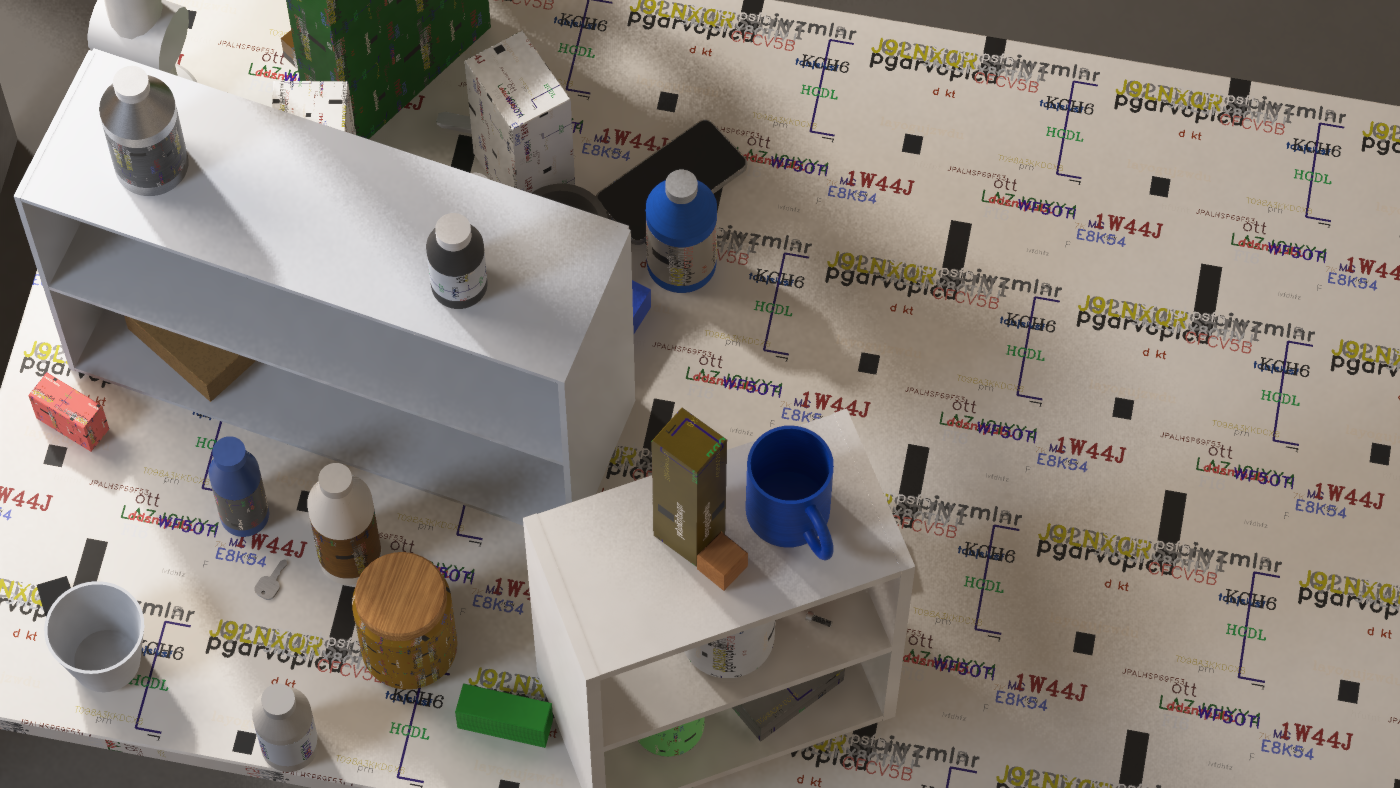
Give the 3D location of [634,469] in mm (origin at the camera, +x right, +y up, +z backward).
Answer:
(-62, -71, -3672)

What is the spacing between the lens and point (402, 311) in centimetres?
336.0

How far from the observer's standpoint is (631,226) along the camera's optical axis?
3.78m

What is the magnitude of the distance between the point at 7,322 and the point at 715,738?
1.25 m

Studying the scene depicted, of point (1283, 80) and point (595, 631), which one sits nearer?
point (595, 631)

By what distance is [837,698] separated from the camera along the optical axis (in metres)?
3.56

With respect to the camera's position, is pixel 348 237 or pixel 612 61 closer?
pixel 348 237

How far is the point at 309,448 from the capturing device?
3.67 m

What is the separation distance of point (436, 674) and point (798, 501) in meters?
0.53

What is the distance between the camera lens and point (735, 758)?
11.588 feet

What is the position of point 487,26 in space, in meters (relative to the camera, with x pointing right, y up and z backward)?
(-0.212, 0.367, -3.877)

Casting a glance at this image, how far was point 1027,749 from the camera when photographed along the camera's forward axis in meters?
3.55

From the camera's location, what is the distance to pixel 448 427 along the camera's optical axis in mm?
3684

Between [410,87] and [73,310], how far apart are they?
41.6 centimetres

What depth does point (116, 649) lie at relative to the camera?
3586 mm

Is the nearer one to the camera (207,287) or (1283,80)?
(207,287)

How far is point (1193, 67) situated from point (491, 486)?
1287 millimetres

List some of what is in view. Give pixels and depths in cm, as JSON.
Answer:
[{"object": "block", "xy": [722, 561], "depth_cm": 322.1}, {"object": "bottle", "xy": [681, 233], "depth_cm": 365.3}]
